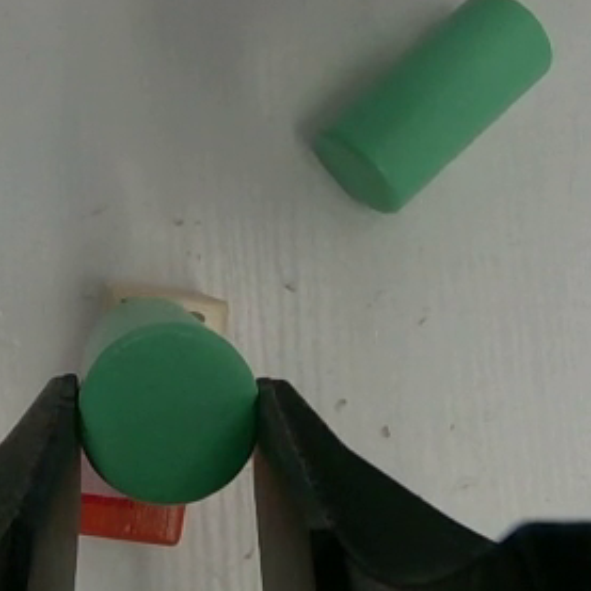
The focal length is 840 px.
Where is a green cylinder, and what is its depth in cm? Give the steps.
Location: (487, 54)
Endpoints: (342, 187), (532, 15)
Size in pixels = sqrt((532 - 342)^2 + (187 - 15)^2) = 256 px
True size ≈ 6.4 cm
Depth = focal length * true size / size in pixels = 840 * 6.4 / 256 = 21.0 cm
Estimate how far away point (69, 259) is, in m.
0.224
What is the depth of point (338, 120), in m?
0.215
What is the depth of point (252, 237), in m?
0.231
